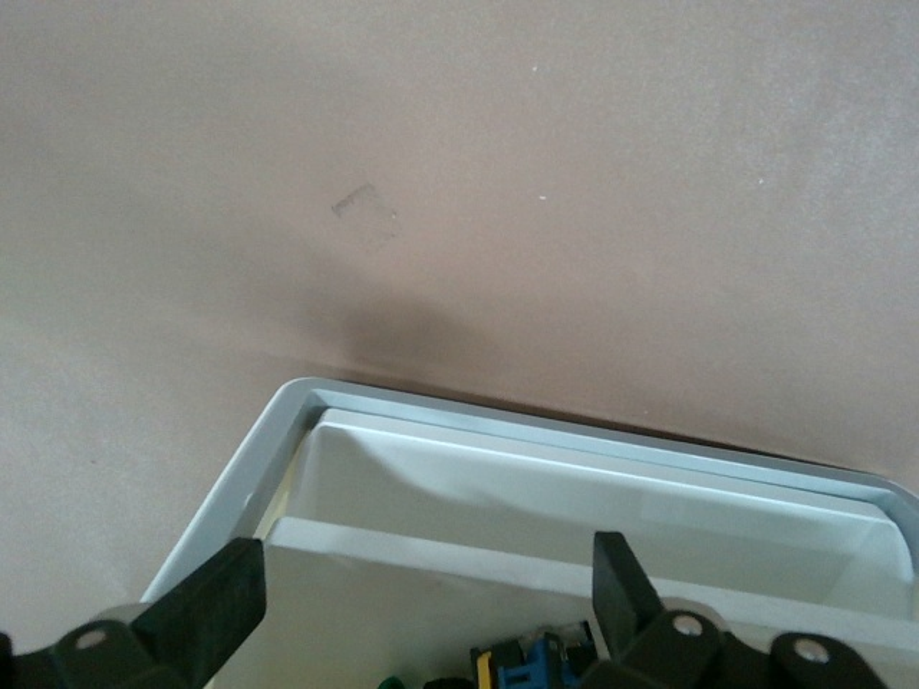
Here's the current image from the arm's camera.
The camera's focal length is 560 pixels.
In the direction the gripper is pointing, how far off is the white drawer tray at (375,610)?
1.8 centimetres
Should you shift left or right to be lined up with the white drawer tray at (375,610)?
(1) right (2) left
2
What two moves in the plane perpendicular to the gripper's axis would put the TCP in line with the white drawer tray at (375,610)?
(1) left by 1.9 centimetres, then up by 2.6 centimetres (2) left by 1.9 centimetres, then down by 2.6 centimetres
2
